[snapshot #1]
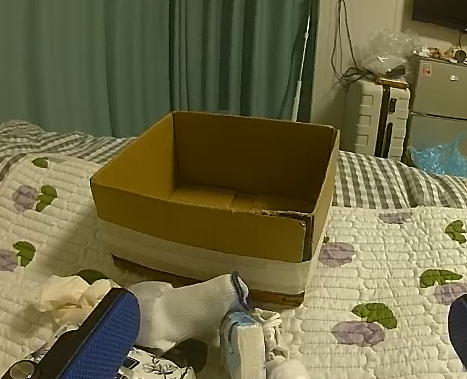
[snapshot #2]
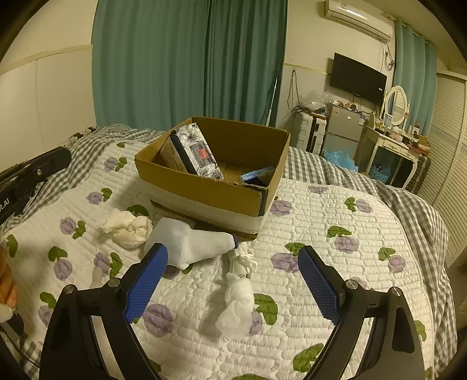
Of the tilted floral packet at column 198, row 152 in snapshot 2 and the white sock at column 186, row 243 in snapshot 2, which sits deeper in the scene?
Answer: tilted floral packet
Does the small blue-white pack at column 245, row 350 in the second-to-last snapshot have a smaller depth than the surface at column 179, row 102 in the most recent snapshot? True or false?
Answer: true
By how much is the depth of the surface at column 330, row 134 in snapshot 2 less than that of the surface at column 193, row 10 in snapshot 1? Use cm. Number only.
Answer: 60.4
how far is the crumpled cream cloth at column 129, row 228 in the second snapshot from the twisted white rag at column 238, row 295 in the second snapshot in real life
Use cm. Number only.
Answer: 19.1
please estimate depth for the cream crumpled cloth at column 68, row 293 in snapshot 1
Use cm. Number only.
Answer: 30.8
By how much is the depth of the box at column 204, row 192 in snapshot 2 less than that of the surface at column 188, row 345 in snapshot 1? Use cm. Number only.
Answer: 6.9
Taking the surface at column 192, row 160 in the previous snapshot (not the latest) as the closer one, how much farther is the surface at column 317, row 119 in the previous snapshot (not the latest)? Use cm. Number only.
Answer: 171.6
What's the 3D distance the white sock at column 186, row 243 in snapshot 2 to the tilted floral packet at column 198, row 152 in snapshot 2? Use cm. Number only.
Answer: 13.3
